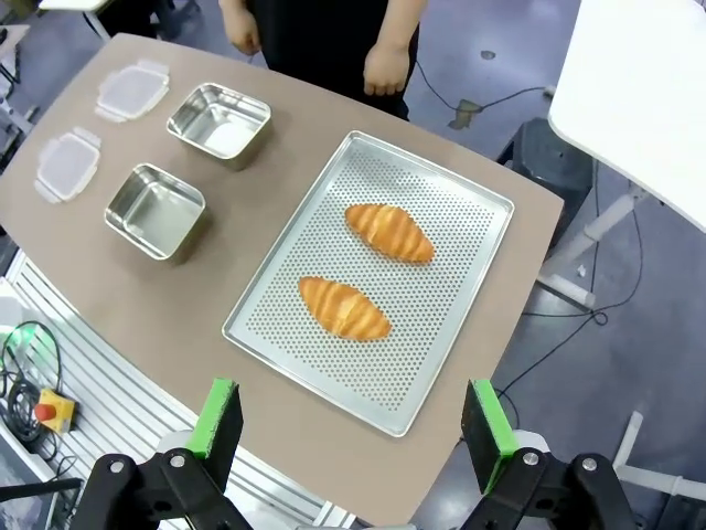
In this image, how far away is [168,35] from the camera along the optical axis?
6.724ft

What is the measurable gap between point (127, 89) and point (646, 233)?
6.762 ft

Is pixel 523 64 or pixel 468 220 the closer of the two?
pixel 468 220

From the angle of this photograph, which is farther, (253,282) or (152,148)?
(152,148)

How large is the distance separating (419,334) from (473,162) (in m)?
0.309

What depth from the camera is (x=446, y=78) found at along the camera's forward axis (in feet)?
5.953

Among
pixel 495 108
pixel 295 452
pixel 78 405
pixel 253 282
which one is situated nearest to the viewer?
pixel 295 452

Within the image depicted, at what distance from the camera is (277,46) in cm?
81.1

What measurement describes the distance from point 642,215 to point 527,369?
969 millimetres

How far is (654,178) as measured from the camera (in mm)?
631

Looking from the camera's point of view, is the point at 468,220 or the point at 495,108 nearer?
the point at 468,220

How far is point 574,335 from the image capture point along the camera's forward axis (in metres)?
1.413

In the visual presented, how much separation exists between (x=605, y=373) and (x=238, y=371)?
1.456 meters

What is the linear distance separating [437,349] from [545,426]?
1.093 meters

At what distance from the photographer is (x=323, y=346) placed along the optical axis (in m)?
0.569

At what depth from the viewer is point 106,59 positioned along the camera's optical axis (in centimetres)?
81.1

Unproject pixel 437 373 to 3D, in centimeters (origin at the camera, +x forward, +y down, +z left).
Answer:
(53.9, 14.1, -11.7)

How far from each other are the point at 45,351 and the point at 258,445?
616 millimetres

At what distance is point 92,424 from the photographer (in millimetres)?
671

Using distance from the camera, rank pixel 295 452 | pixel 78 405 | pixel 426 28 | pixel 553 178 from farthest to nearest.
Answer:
pixel 426 28 → pixel 553 178 → pixel 78 405 → pixel 295 452

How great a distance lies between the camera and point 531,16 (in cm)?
197.2

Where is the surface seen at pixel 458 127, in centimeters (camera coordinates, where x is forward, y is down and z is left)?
(172.6, -67.2, -48.3)

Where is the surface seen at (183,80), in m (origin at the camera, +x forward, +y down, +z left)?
(0.748, -0.420, 0.372)
